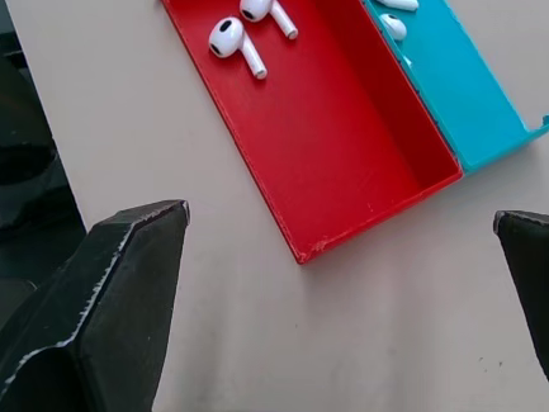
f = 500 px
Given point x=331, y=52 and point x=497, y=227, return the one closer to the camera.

Point x=497, y=227

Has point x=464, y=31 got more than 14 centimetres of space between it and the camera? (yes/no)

Yes

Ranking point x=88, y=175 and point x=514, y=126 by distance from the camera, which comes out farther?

Point x=514, y=126

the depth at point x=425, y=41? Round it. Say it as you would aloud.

Twenty-six centimetres

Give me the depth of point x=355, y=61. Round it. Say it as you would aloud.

Twenty-four centimetres

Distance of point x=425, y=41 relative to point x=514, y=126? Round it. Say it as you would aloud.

Six centimetres

